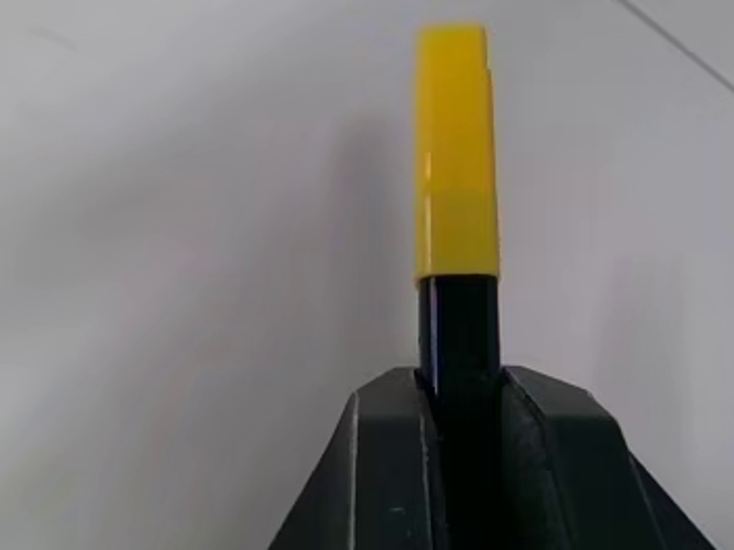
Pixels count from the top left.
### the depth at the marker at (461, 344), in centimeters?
9.2

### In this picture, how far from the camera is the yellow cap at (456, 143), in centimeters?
10.3

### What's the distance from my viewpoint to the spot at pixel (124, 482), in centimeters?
11.7

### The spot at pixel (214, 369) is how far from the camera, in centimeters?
12.8

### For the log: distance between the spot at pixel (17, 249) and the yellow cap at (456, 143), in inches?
2.9

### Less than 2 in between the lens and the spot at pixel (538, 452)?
no

